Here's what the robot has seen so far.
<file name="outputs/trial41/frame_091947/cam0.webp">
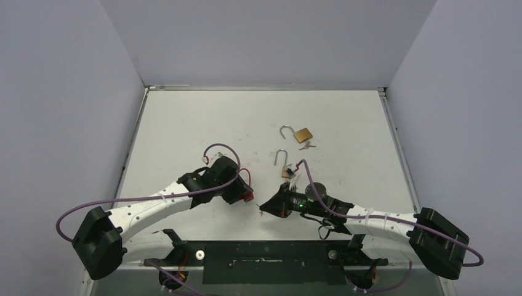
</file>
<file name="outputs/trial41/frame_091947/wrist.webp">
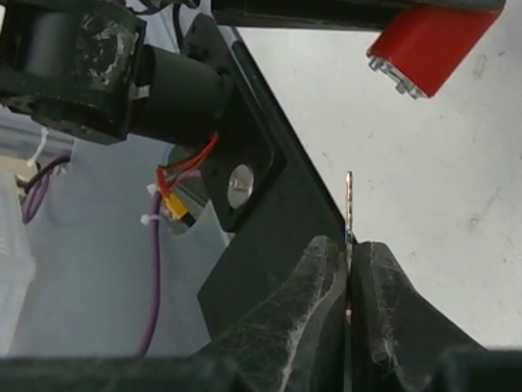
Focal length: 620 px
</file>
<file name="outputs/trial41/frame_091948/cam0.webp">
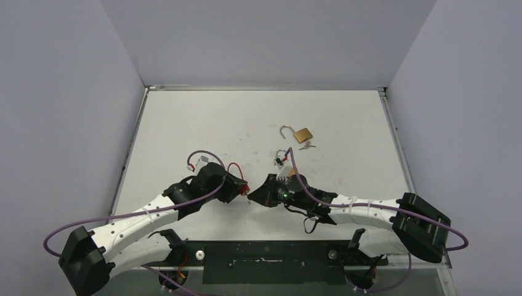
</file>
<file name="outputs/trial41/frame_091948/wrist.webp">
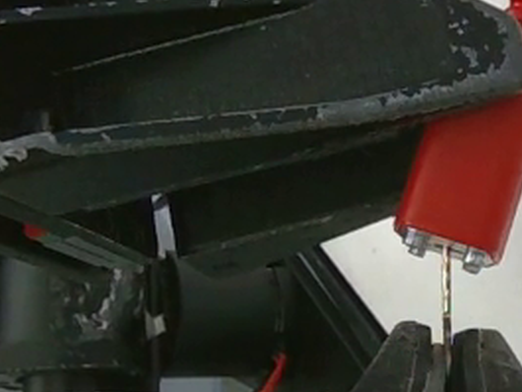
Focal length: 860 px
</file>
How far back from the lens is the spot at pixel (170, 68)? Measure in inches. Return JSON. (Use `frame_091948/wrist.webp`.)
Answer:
{"answer_in": 5.7}
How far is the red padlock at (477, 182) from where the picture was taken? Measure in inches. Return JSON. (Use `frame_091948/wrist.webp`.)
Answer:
{"answer_in": 5.2}
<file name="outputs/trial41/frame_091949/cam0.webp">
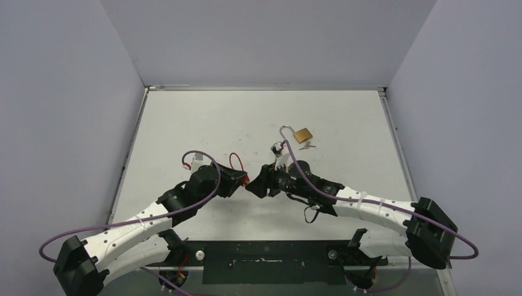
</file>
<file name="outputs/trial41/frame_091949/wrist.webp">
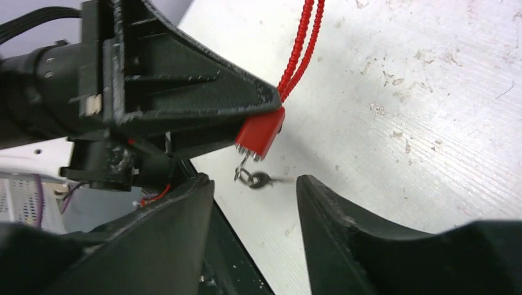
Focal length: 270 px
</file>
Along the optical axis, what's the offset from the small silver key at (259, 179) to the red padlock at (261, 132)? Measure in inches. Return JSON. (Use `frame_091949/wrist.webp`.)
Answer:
{"answer_in": -8.0}
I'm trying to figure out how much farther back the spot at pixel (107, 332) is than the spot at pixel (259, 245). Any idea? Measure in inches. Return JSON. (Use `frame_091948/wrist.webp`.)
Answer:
{"answer_in": 7.8}
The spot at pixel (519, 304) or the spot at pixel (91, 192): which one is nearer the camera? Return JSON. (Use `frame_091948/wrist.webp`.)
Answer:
{"answer": "spot at pixel (91, 192)"}
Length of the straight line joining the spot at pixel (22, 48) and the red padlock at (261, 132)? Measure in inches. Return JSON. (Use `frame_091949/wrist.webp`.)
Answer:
{"answer_in": 22.9}
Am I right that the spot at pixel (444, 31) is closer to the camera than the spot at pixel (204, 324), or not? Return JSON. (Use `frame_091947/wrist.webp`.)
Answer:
{"answer": true}
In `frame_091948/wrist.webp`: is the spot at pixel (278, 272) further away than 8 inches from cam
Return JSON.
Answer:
{"answer": true}
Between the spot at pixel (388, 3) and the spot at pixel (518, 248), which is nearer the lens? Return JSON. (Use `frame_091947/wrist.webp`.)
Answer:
{"answer": "spot at pixel (388, 3)"}
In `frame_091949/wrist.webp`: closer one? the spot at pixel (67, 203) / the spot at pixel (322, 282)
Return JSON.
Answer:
{"answer": "spot at pixel (322, 282)"}
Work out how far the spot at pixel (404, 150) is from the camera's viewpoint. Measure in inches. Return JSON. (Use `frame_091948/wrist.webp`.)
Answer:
{"answer_in": 6.5}
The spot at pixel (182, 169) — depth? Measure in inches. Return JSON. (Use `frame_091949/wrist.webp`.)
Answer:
{"answer_in": 17.2}
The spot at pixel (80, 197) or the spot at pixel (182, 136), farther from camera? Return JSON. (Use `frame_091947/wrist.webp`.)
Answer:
{"answer": "spot at pixel (80, 197)"}
